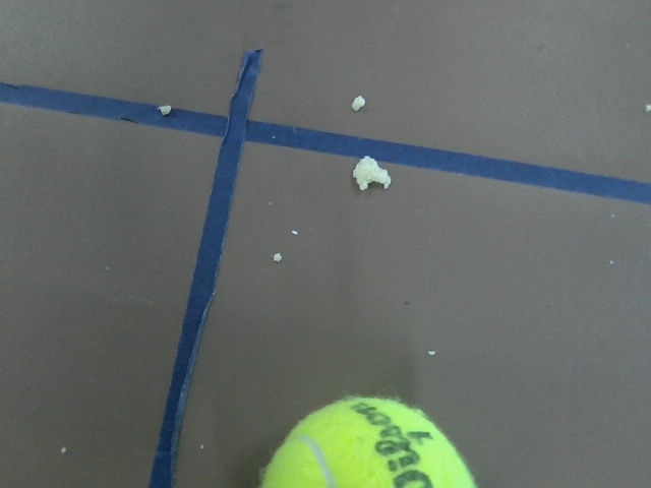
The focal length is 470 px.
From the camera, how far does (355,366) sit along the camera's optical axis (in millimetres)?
189

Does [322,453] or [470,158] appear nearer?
[322,453]

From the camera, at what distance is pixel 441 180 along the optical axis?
0.21 metres

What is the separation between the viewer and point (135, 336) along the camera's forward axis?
0.19 meters

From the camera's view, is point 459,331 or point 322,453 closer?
point 322,453

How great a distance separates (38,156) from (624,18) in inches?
10.97

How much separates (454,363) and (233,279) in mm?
96

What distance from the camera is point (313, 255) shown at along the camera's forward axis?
0.20 metres

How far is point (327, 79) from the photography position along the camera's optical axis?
215 millimetres

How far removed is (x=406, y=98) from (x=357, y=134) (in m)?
0.03

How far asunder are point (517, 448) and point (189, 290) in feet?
0.47

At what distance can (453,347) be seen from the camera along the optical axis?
19.3cm

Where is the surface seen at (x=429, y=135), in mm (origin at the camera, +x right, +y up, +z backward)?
(46, 50, -211)

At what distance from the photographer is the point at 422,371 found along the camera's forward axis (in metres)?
0.19

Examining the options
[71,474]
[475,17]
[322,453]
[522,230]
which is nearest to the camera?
[322,453]

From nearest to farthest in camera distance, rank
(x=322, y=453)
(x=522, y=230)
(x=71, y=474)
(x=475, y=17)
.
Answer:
(x=322, y=453) → (x=71, y=474) → (x=522, y=230) → (x=475, y=17)

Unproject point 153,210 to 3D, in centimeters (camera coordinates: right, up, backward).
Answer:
(-7.3, 1.5, -19.9)

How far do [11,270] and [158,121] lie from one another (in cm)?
8.6

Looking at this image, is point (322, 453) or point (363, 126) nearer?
point (322, 453)

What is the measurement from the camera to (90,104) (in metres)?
0.21

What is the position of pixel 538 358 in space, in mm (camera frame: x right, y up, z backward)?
(87, -46, -193)

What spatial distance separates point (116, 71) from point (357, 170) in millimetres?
117

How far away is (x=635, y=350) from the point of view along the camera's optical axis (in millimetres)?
195
